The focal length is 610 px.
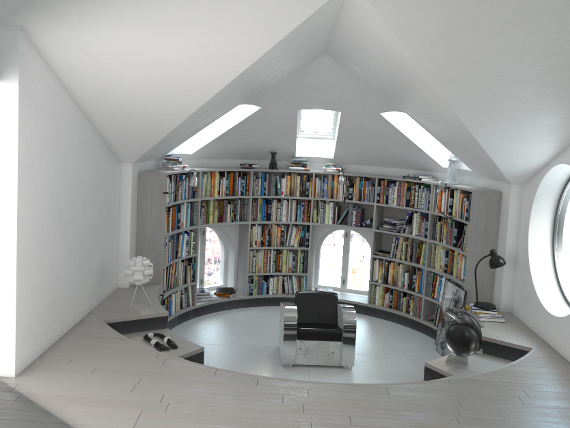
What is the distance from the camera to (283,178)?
904 cm

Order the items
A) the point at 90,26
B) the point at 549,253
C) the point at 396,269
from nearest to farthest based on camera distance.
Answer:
1. the point at 90,26
2. the point at 549,253
3. the point at 396,269

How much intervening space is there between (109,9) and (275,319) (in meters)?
5.48

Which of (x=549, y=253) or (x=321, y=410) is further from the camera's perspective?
(x=549, y=253)

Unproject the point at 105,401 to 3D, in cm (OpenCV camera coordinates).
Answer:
(-126, 131, 429)

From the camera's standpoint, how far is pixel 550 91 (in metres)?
4.76

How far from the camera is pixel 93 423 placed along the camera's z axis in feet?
13.1

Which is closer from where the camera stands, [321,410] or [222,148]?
[321,410]

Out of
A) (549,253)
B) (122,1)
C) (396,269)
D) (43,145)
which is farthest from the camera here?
(396,269)

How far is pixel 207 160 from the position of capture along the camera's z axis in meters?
8.66

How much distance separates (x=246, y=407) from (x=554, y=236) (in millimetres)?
4104

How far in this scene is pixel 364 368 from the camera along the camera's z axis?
701cm

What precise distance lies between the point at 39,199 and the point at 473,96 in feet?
11.8

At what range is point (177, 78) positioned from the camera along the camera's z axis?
489 cm

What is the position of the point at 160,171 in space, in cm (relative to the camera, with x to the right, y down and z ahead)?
(-155, -53, 751)

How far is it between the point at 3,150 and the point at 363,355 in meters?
4.79

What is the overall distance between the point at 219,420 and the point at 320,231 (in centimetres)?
551

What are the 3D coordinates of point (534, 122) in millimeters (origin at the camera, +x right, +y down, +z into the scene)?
(2178, -804, 5312)

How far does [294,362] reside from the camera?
22.6ft

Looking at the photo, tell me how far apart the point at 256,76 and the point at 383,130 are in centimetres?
301

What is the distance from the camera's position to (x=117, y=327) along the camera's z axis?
6.09 meters

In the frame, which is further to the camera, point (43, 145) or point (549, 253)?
point (549, 253)

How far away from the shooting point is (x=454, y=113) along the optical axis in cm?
529
